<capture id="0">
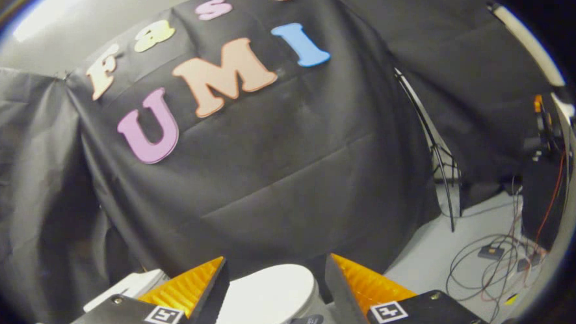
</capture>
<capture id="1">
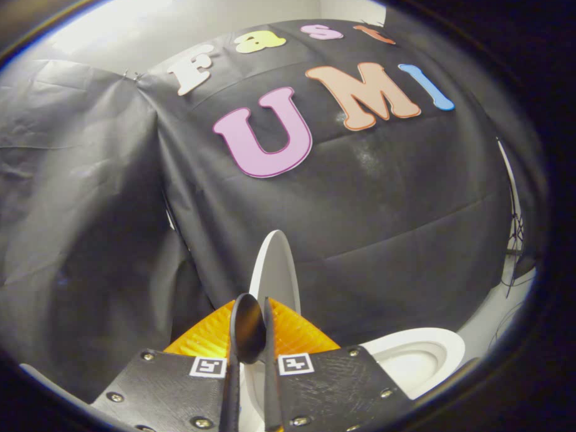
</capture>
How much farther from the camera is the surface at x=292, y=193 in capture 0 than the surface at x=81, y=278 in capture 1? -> 593 mm.
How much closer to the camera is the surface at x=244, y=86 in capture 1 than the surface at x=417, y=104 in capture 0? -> 315 mm.
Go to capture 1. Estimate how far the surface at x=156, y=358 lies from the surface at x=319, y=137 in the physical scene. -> 689 mm.
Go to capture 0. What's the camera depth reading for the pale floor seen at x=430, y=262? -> 696 mm.
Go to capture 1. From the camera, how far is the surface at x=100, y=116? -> 438 mm.
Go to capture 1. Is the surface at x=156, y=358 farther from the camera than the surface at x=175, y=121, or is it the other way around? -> The surface at x=175, y=121.
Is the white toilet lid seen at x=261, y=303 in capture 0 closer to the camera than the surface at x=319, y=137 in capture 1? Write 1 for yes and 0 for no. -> 1
